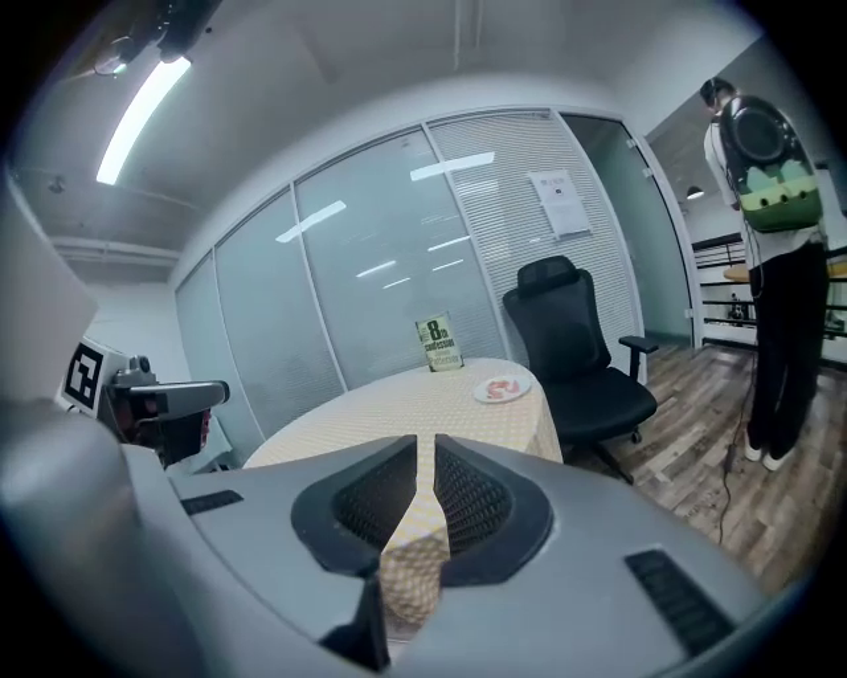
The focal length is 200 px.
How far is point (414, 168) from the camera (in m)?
1.11
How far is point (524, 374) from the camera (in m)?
0.55
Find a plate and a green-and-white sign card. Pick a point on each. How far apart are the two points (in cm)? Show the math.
Plate: at (503, 391), depth ≈ 49.3 cm
Green-and-white sign card: at (437, 343), depth ≈ 88.2 cm
Offset across the image ≈ 18.8 cm
Depth offset = 88.2 - 49.3 = 38.9 cm
Total distance = sqrt(offset across the image^2 + depth offset^2) = sqrt(18.8^2 + 38.9^2) = 43.2 cm
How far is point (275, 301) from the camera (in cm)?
129.6
